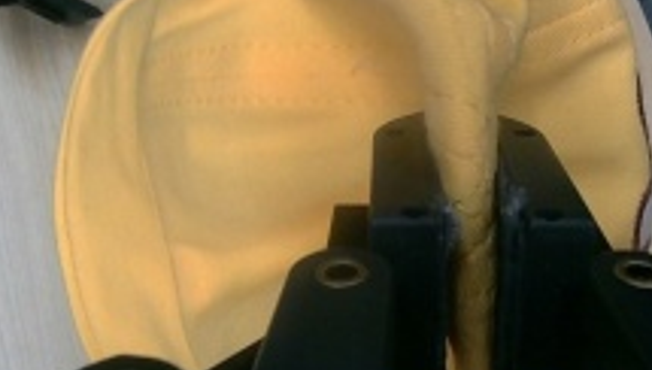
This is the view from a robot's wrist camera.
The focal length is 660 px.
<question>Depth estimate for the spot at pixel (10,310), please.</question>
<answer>362 millimeters.</answer>
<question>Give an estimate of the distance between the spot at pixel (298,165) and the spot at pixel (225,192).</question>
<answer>22 millimeters.</answer>
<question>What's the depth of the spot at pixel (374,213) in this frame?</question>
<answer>80 millimeters.</answer>
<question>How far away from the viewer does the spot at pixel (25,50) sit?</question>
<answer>395 millimeters.</answer>
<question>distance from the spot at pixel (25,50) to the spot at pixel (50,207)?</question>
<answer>95 millimeters.</answer>
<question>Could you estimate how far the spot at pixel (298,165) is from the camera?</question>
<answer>147 millimeters.</answer>
